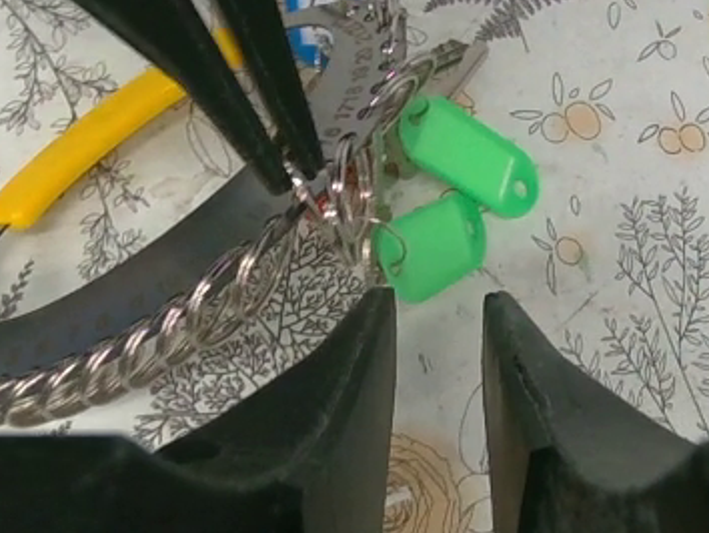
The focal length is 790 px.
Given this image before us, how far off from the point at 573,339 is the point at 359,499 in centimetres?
14.5

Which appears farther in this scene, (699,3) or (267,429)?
(699,3)

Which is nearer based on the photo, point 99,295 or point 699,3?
point 99,295

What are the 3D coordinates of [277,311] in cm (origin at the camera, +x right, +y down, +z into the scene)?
(-2.0, 1.2, 21.5)

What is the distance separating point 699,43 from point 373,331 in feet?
0.614

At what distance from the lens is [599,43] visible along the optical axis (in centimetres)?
24.2

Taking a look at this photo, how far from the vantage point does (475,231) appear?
215 mm

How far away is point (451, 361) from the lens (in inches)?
8.46

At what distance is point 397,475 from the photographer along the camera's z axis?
0.680 feet

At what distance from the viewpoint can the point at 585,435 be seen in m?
0.079

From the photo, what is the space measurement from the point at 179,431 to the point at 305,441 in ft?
0.439

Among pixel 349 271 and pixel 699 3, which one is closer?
pixel 349 271

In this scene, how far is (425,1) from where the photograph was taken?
241 mm

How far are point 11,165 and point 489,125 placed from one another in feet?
0.439

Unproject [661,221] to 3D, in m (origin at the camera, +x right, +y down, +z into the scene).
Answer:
(0.093, -0.014, 0.229)

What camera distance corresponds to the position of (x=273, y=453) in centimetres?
7.7

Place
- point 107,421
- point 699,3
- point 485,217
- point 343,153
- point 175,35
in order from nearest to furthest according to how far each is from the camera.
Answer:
point 175,35
point 343,153
point 107,421
point 485,217
point 699,3

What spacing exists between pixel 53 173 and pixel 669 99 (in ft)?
0.597

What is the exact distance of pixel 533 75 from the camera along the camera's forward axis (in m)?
0.237

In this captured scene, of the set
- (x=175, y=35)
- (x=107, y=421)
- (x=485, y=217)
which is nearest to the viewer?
(x=175, y=35)

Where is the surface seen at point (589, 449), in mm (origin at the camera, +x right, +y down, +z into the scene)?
(23, 18, 75)

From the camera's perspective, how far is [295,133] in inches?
5.60

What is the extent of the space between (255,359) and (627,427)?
14.1 cm
